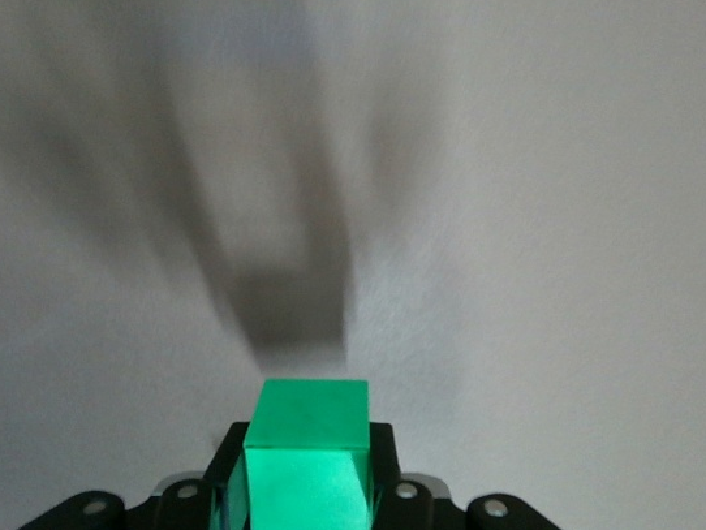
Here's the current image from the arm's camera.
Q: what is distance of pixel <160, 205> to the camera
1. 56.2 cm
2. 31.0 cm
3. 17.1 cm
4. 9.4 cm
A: 3
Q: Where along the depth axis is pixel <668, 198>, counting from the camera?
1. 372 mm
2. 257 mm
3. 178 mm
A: 3
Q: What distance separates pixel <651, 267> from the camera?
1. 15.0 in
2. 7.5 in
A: 2
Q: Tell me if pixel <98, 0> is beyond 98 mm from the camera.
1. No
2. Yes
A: 2
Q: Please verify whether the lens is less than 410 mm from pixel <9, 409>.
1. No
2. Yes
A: 2
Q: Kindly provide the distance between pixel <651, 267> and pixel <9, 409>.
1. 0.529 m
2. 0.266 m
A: 2
